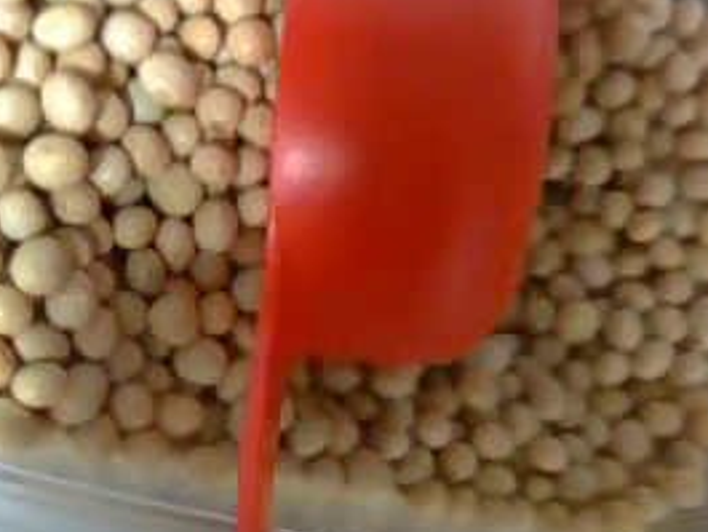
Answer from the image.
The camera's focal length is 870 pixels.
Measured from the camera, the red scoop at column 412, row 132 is 10 centimeters away.
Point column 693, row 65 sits 14 centimeters from the camera.
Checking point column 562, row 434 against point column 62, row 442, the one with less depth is point column 62, row 442.
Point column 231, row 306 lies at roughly 11 centimeters from the camera.
